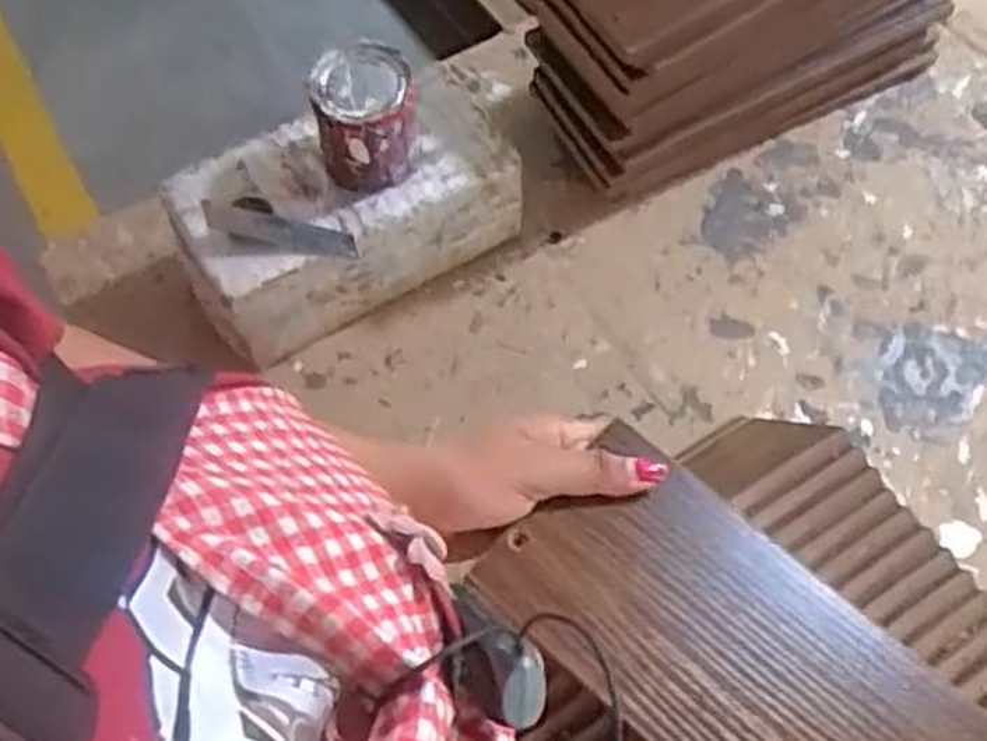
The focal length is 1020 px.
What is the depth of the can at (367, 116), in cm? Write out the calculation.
Edge pixels: (364, 39), (364, 193)
Actual size ≈ 9.8 cm
Apparent size = 193 - 39 = 154 px
Distance from the camera = focal length * actual size / apparent size = 1020 * 9.8 / 154 = 64.9 cm
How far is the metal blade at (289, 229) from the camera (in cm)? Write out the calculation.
Edge pixels: (204, 213), (358, 252)
Actual size ≈ 10.1 cm
Apparent size = sqrt((358 - 204)^2 + (252 - 213)^2) = 159 px
Distance from the camera = focal length * actual size / apparent size = 1020 * 10.1 / 159 = 64.8 cm
